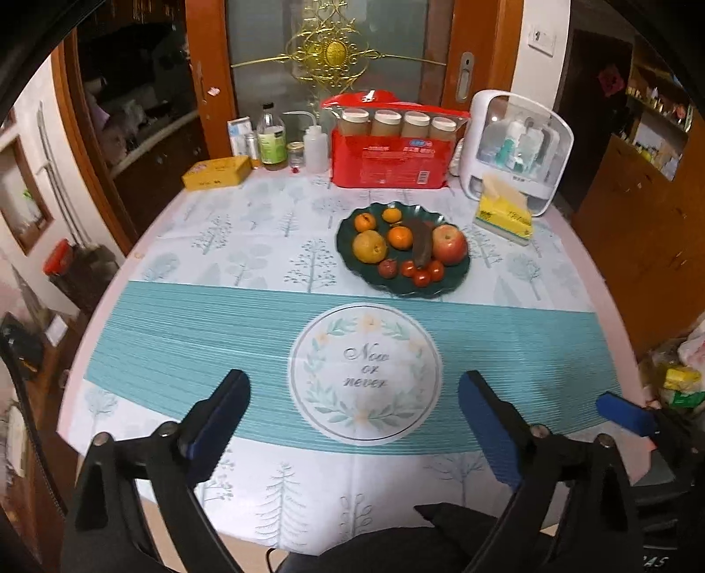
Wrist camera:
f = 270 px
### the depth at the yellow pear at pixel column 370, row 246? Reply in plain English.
16.5 inches or so.

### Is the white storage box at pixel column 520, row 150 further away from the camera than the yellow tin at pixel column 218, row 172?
No

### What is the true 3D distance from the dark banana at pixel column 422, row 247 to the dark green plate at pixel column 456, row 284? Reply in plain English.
About 3.6 inches.

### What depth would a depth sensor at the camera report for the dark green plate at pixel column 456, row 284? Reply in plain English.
The depth is 17.1 inches.

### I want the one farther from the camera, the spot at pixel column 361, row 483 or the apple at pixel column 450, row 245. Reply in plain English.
The apple at pixel column 450, row 245 is deeper.

